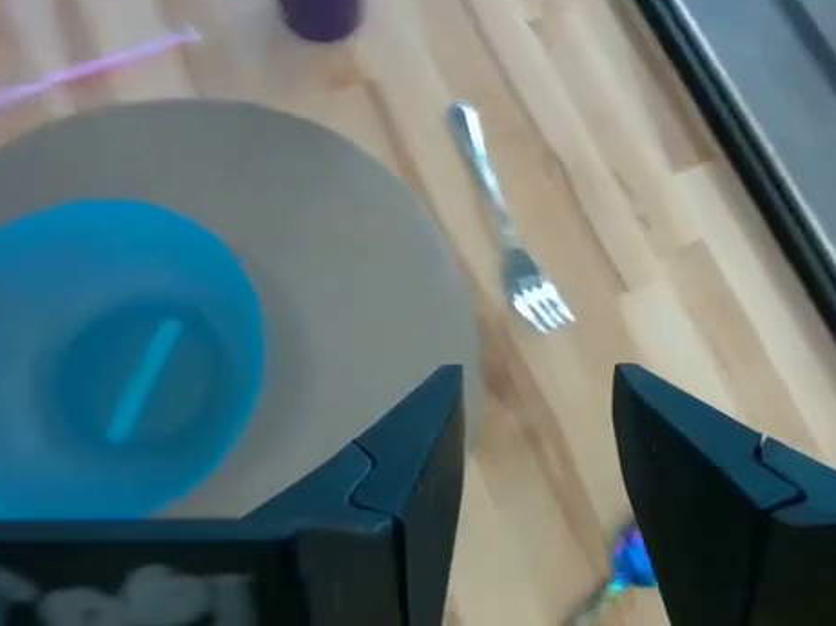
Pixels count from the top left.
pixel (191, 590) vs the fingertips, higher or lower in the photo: Lower.
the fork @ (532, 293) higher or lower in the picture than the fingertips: Higher.
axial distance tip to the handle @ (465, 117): 36.0 centimetres.
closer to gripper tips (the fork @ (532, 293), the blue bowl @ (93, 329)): The fork.
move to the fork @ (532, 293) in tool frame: Right by 1.5 centimetres; down by 8.5 centimetres; forward by 28.3 centimetres.
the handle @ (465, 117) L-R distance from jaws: Left by 3.3 centimetres.
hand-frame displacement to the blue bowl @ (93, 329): Left by 25.3 centimetres; down by 8.9 centimetres; forward by 22.8 centimetres.
